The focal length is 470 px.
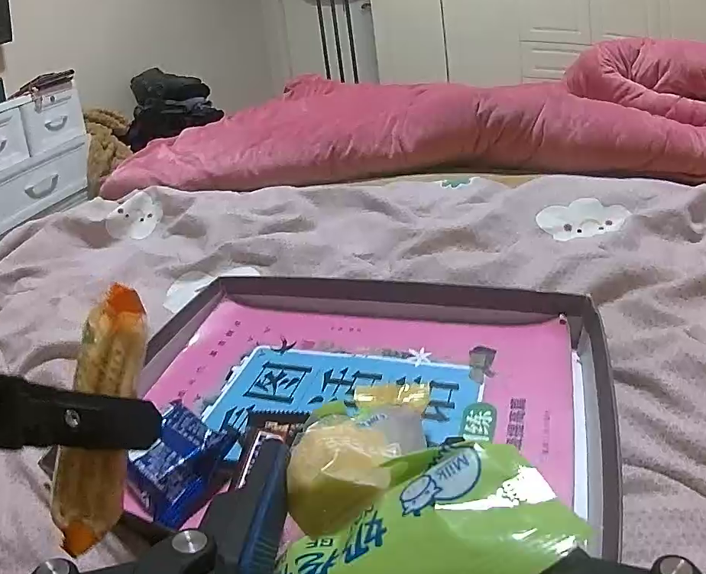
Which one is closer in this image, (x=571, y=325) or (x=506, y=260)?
(x=571, y=325)

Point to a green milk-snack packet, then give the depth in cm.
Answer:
(410,569), 7.2 cm

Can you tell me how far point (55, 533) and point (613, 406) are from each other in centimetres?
31.3

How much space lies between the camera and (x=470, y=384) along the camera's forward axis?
0.920 ft

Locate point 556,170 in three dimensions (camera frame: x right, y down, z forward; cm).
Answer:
(31.7, -18.8, 67.5)

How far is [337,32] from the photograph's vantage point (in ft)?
9.950

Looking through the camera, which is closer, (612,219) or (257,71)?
(612,219)

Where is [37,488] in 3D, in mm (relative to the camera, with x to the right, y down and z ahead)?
(-198, 119, 222)

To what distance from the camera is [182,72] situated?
2.405 metres

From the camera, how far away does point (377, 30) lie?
2.409 metres

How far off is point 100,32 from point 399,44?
1599mm

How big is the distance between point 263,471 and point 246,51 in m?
3.377

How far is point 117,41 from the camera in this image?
6.303 ft

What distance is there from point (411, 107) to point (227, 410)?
2.017ft

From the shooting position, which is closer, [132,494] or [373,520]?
[373,520]

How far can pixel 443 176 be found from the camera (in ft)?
2.299

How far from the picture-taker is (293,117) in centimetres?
88.3

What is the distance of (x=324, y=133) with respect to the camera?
741 mm
